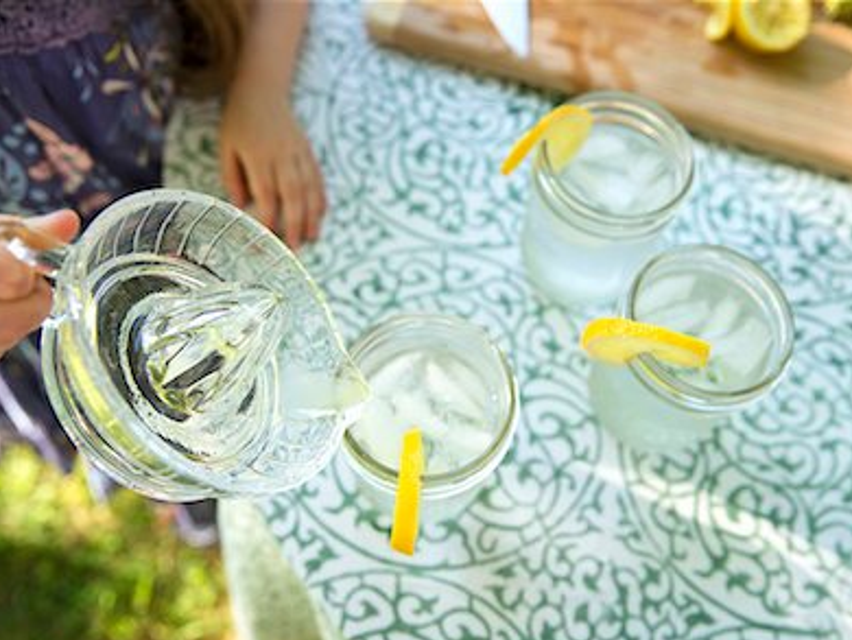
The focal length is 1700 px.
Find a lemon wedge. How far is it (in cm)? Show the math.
Location: (641, 341)
Opposite edges: (582, 335), (708, 352)
Span in the image = sqrt((708 - 582)^2 + (352 - 335)^2) = 127 px
Real span: about 5.7 cm
Depth = focal length * real span / span in the image = 1700 * 5.7 / 127 = 76.3 cm
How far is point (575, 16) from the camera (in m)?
0.949
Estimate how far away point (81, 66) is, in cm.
90.5
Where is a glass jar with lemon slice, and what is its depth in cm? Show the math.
Location: (599, 193)
Opposite edges: (560, 302), (636, 97)
Span in the image = sqrt((636 - 560)^2 + (302 - 97)^2) = 219 px
Real span: about 10.7 cm
Depth = focal length * real span / span in the image = 1700 * 10.7 / 219 = 83.1 cm
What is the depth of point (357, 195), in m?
0.895
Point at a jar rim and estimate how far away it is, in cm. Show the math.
Location: (477, 461)
Opposite edges: (438, 313), (438, 494)
Span in the image = 494 - 313 = 181 px
Real span: about 7.8 cm
Depth = focal length * real span / span in the image = 1700 * 7.8 / 181 = 73.3 cm
